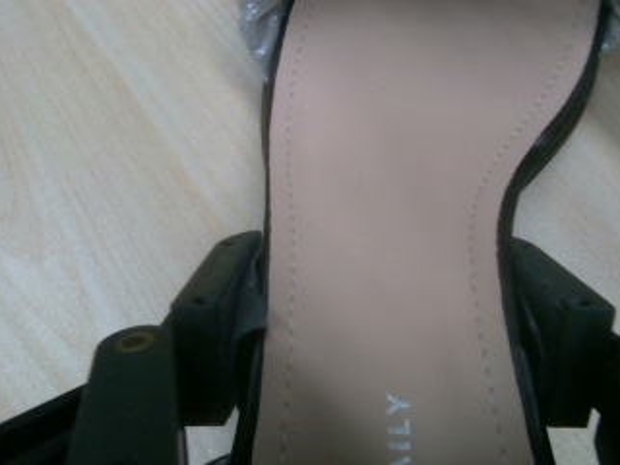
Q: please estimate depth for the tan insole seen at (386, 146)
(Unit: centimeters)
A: 9.0 centimeters.
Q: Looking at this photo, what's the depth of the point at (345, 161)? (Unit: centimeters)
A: 9.0 centimeters.
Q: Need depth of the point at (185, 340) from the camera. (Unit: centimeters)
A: 6.9 centimeters.
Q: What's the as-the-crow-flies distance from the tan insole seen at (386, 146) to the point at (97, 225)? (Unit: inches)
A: 3.4 inches.
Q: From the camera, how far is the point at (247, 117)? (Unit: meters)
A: 0.125 meters.
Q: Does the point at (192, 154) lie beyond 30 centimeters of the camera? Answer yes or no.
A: No.
